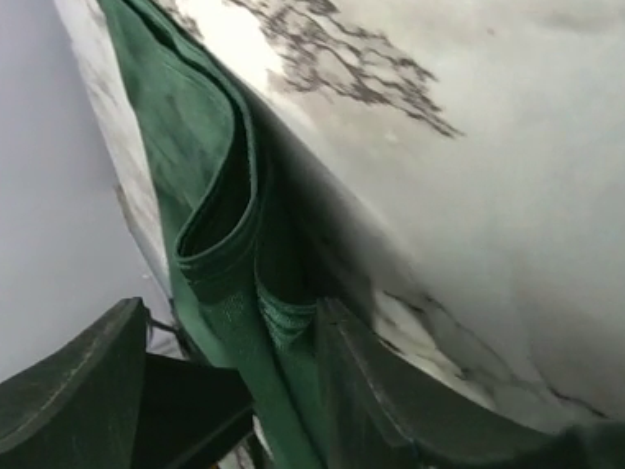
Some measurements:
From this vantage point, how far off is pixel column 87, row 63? Close to 20.2 inches.
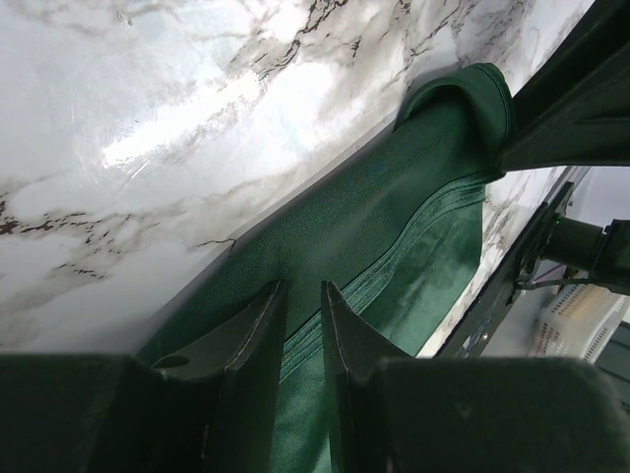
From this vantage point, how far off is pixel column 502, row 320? Close to 21.0 inches.
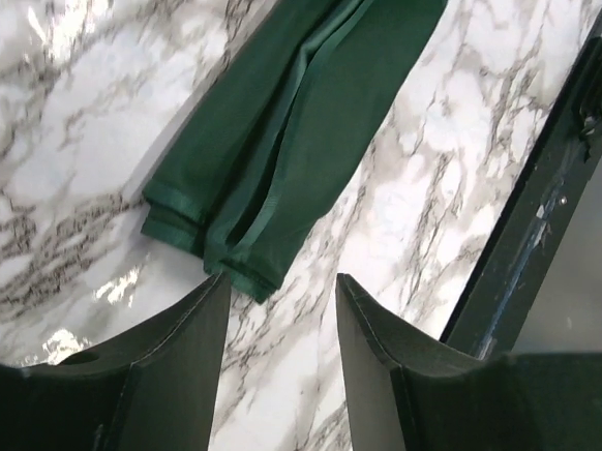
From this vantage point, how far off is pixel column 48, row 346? Close to 6.9 inches.
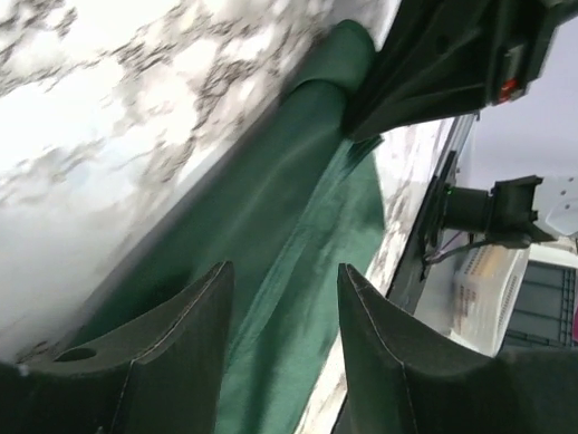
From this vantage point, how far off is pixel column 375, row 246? Close to 13.2 inches.
